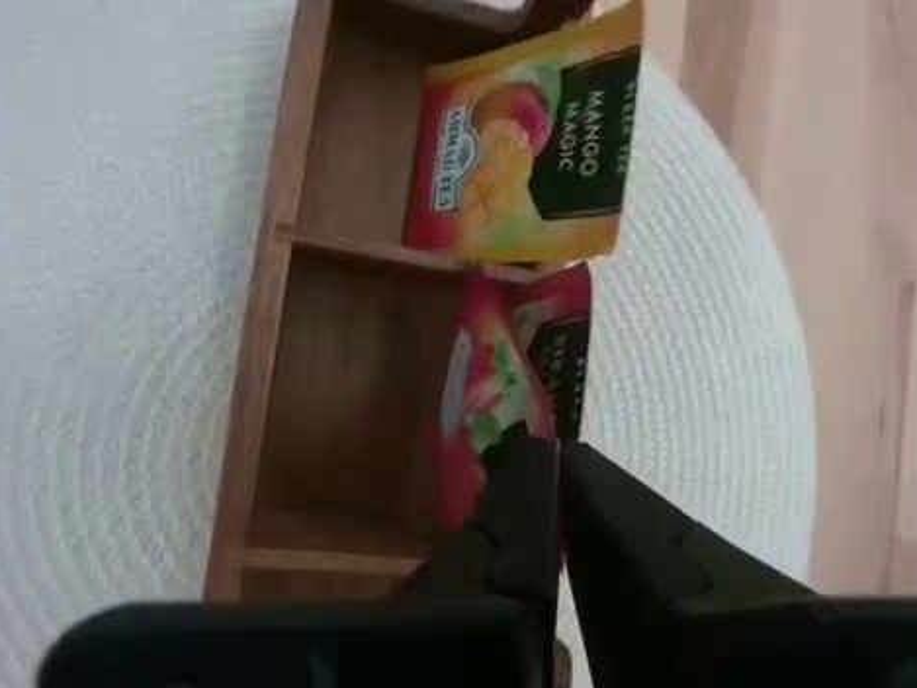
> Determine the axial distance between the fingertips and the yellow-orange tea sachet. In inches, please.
3
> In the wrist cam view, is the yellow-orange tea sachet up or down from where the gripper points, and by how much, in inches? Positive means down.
-2
